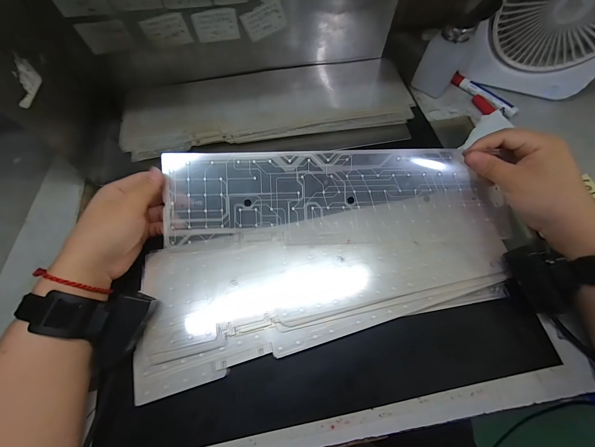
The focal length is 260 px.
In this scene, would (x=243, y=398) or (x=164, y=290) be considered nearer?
(x=243, y=398)

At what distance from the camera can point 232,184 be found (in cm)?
31.3

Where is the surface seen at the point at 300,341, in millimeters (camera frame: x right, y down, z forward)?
(4, 124, 275)

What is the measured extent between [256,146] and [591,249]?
40.4 centimetres

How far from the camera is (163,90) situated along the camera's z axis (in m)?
0.445

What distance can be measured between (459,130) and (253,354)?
1.451ft

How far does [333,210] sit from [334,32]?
0.976ft

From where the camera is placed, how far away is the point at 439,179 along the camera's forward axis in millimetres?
320

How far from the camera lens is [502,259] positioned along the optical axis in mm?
305

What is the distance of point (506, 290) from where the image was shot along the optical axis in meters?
0.309

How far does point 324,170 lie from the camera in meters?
0.314

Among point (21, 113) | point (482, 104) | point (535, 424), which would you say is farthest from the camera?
point (535, 424)

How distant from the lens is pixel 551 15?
36.3 centimetres

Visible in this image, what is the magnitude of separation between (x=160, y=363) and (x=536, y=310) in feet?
1.359

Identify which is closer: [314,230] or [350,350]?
[350,350]

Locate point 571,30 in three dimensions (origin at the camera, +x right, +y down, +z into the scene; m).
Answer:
(0.378, -0.267, 0.362)

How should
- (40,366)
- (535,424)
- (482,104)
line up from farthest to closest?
(535,424), (482,104), (40,366)

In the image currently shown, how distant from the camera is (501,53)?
1.359 ft

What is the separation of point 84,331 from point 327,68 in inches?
20.18

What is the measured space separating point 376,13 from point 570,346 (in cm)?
49.8

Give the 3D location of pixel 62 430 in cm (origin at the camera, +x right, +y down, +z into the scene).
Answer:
(-20.2, 17.8, 22.6)

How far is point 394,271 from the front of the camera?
0.303m
